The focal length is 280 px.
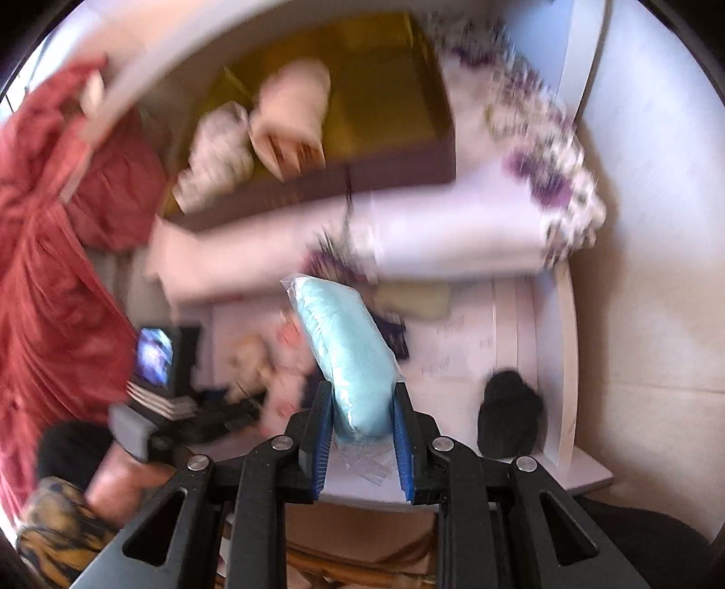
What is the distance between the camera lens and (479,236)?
0.561ft

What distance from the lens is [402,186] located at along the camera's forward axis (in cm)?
18.8

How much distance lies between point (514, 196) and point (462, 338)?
0.160 meters

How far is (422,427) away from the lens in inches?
3.43

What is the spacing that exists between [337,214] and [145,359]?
20.1 centimetres

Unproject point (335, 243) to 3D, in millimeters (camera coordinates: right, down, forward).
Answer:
(-20, -55, 207)

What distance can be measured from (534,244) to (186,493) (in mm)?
220

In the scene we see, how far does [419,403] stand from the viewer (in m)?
0.283

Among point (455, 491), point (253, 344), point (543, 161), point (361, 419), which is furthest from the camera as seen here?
point (253, 344)

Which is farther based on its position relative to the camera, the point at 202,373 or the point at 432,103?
the point at 202,373

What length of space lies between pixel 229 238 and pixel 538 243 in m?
0.263

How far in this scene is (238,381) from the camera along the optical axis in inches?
11.89

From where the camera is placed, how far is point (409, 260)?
19.8 centimetres

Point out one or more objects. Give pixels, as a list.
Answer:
- brown box (394,109)

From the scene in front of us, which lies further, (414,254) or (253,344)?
(253,344)

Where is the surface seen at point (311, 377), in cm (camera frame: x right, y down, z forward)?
(-5.3, 6.6, 28.5)

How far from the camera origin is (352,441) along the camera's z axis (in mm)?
109

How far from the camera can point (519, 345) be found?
259 mm
